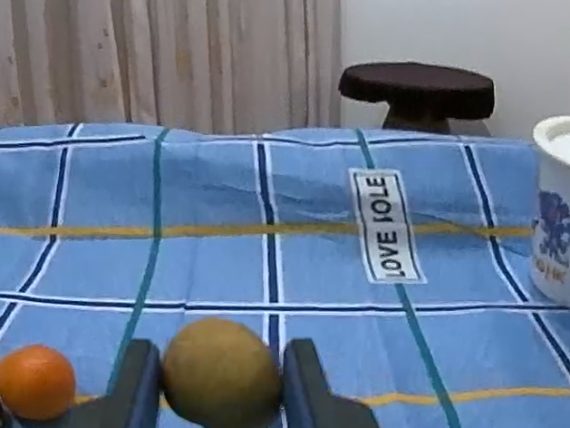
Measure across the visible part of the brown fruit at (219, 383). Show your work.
Real span ≈ 2.3 cm
Edge pixels: (196, 423), (251, 331)
Span in pixels = √((251 − 196)² + (423 − 331)²) = 107 px
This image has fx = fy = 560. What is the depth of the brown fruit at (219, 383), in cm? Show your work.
Distance = focal length × real span / span in pixels = 560 × 2.3 / 107 = 12.0 cm
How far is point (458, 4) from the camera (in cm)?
215.8
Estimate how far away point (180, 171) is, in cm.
39.1
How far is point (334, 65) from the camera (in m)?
2.475
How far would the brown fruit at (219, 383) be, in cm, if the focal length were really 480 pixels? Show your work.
Distance = focal length × real span / span in pixels = 480 × 2.3 / 107 = 10.3 cm
